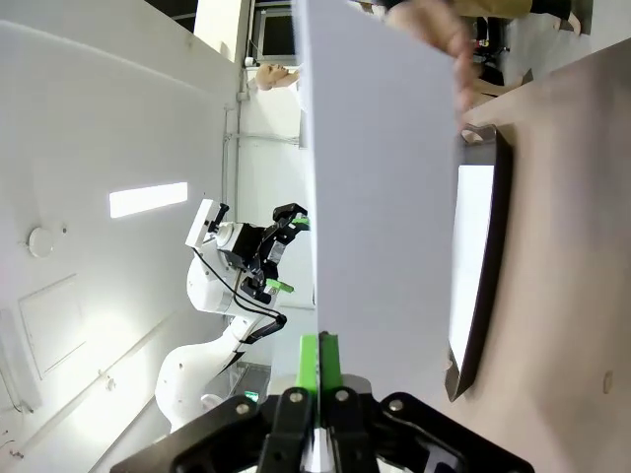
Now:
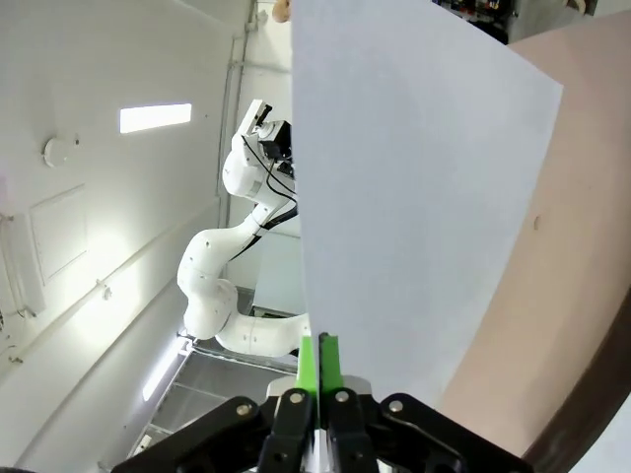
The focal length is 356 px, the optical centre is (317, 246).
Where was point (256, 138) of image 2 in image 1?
[214, 246]
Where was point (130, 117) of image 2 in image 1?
[120, 201]
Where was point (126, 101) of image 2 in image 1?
[114, 185]
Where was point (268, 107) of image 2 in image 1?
[224, 207]
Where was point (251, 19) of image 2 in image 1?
[242, 88]
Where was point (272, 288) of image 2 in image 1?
[288, 363]
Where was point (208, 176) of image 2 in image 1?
hidden
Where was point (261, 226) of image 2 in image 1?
[242, 341]
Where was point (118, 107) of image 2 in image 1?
[106, 192]
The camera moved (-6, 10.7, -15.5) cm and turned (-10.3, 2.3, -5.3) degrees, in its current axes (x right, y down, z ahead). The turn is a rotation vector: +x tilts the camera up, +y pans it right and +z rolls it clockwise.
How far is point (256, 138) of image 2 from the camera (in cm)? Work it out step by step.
In image 1: (214, 246)
Lens distortion: small
Without the rotation = (214, 246) rotated by (10.3, -2.3, 5.3) degrees = (200, 170)
Disparity in x = 200 − 256 = -56 px
Pixels from centre = 200 − 317 = -117 px
Depth = (focal length × move right − pixels from centre × move ahead) / disparity = (356 × (-6) − (-117) × (-15.5)) / (-56) = (-2136 − 1813.5) / (-56) = -3949.5 / (-56) = 70.5 cm
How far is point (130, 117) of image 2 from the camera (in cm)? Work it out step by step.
In image 1: (120, 201)
Lens distortion: too large to triangulate
Depth by eye ≈ 231.4 cm
